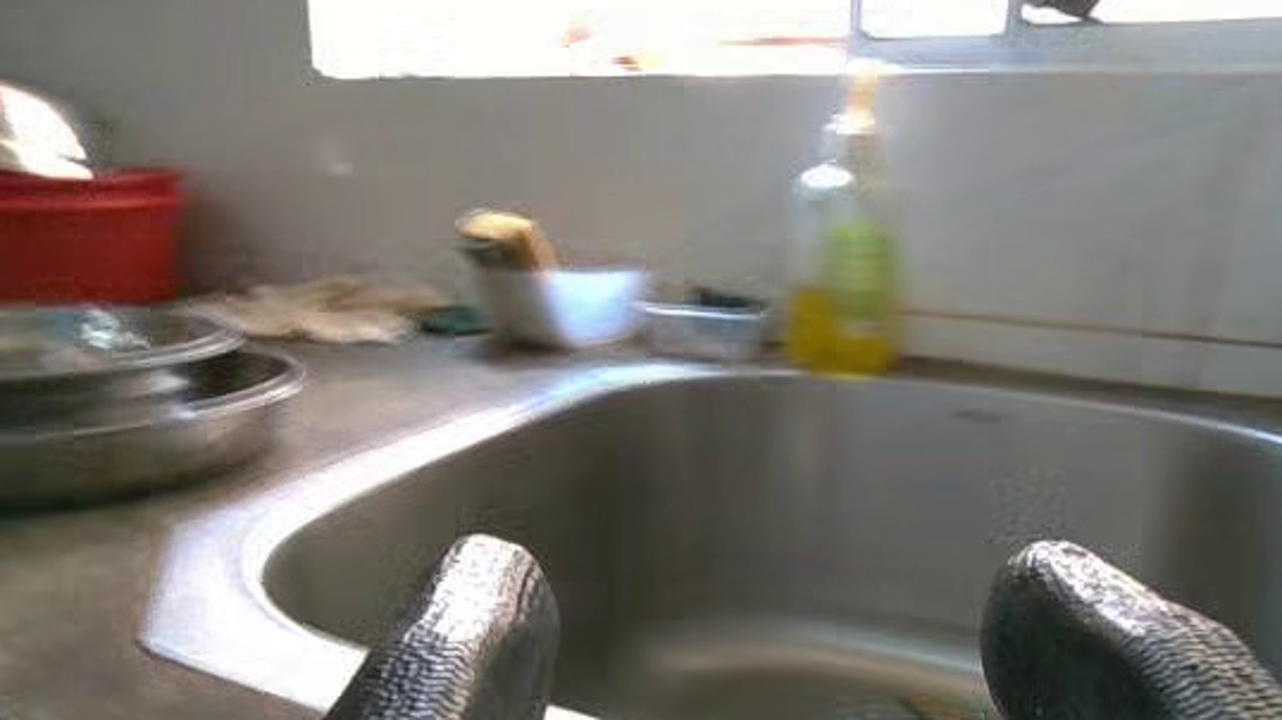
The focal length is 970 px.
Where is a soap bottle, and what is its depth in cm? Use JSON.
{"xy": [844, 303], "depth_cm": 61.0}
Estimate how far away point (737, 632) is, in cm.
65.3
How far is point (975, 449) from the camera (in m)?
0.61
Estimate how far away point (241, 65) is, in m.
0.86
